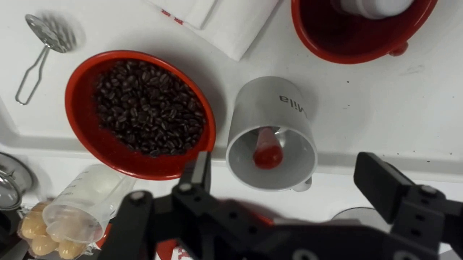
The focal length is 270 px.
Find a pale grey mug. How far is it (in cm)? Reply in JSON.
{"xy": [268, 99], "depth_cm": 25.1}
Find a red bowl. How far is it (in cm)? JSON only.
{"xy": [81, 108], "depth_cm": 29.7}
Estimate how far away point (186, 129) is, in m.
0.319
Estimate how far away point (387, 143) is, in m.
0.326
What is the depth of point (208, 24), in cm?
26.5
